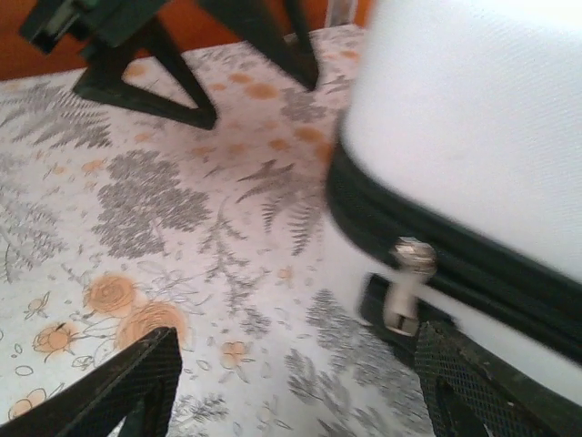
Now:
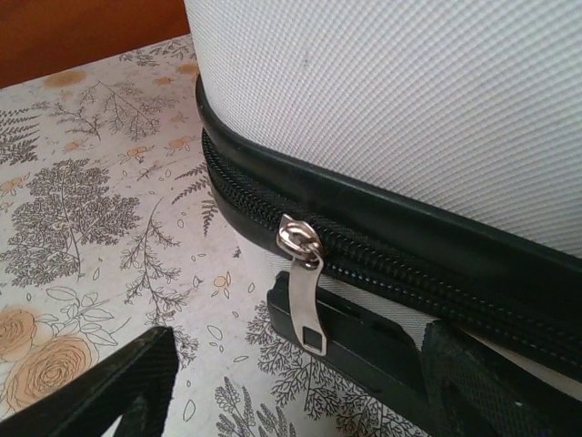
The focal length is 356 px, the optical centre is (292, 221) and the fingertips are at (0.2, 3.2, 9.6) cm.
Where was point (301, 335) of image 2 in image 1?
[392, 320]
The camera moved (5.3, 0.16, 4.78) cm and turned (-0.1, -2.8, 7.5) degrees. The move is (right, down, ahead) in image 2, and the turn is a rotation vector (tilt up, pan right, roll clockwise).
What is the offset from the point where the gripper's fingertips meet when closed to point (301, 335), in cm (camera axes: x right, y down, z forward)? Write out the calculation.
Match in image 1: (392, 320)
Lens distortion: small
Without the rotation = (392, 320) rotated by (0.1, 2.8, -7.5) degrees = (423, 306)
Parallax in x = 423 - 301 = 122 px
Pixels from centre = 423 - 292 = 131 px
Depth = (focal length * move right - pixels from centre * move ahead) / parallax = (356 * 5.3 - 131 * 4.78) / 122 = (1886.8 - 626.18) / 122 = 1260.62 / 122 = 10.3 cm
Right of the camera = (x - centre x) * depth / focal length = (301 - 292) * 10.3 / 356 = 0.3 cm
Down from the camera = (y - centre y) * depth / focal length = (335 - 221) * 10.3 / 356 = 3.3 cm
Offset = (right, down, depth) - fingertips = (0.3, 3.3, 10.3) - (0.2, 3.2, 9.6) = (0.1, 0.1, 0.7) cm
Would closing now pinch that exact spot? maybe
